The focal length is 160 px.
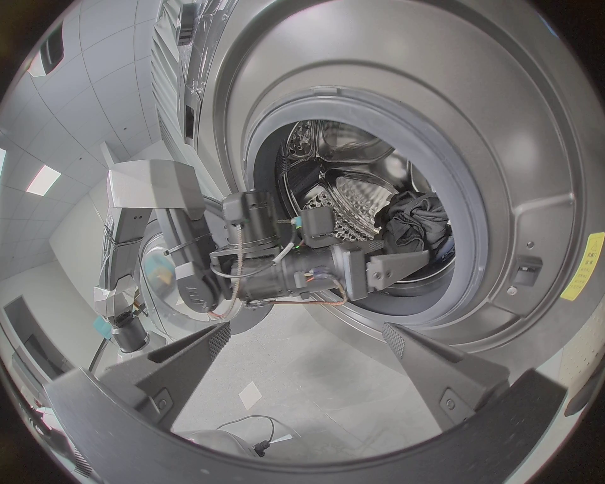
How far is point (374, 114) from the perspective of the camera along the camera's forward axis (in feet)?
0.245

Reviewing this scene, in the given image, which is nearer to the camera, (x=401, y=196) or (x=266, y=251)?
(x=266, y=251)

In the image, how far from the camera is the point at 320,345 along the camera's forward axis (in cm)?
55.7

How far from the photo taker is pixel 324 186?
54.4cm

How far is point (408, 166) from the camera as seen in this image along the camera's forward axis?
302mm

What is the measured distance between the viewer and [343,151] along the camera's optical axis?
41.6 cm

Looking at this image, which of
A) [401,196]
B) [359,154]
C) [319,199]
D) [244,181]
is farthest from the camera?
[319,199]

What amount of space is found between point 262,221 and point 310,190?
377 mm

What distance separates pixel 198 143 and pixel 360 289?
397 mm

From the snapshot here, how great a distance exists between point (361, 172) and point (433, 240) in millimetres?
258

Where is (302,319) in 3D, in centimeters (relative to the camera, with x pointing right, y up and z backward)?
(-0.7, -35.7, -70.7)

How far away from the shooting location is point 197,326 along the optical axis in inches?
15.91

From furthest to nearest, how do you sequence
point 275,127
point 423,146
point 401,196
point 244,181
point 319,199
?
point 319,199 → point 401,196 → point 244,181 → point 275,127 → point 423,146

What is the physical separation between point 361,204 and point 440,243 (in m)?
0.264

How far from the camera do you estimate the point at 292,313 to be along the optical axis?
0.762m

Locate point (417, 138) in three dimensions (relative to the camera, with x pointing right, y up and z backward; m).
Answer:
(0.061, 0.056, -0.068)

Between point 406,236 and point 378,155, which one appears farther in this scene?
point 378,155

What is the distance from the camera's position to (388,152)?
0.316 m

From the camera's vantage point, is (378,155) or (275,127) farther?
(378,155)

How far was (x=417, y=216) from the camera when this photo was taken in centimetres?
25.9

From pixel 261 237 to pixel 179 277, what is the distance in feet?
0.377

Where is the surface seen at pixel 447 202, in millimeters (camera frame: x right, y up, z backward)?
(85, 23, -76)

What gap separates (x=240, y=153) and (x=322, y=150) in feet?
1.090
